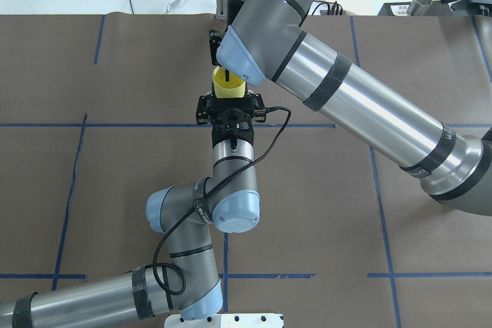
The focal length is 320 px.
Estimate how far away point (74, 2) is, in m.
1.201
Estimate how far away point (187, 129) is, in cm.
89.2
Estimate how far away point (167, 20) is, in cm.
102.9
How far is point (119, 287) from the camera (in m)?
0.497
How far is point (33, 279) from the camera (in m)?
0.748
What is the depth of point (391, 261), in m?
0.769
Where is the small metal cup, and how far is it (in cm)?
(417, 7), 107.7 cm
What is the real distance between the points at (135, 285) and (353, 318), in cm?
51.2
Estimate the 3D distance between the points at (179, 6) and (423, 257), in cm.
113.6
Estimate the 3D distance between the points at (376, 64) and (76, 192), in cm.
93.7
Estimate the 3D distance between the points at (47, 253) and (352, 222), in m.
0.753
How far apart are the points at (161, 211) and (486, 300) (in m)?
0.777
